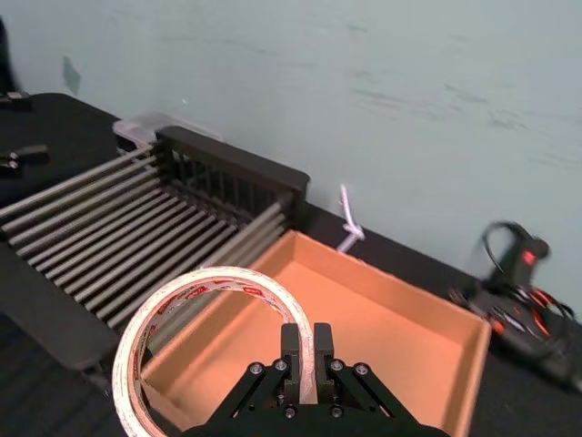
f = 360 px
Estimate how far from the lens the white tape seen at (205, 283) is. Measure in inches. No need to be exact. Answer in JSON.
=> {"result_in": 7}
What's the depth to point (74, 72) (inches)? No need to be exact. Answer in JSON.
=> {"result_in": 28}
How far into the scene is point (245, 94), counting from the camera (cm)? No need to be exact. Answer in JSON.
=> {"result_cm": 47}
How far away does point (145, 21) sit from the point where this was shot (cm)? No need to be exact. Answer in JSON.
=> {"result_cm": 52}
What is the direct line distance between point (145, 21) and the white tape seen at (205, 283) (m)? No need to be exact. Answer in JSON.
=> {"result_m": 0.50}
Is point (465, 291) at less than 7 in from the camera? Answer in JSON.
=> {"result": false}
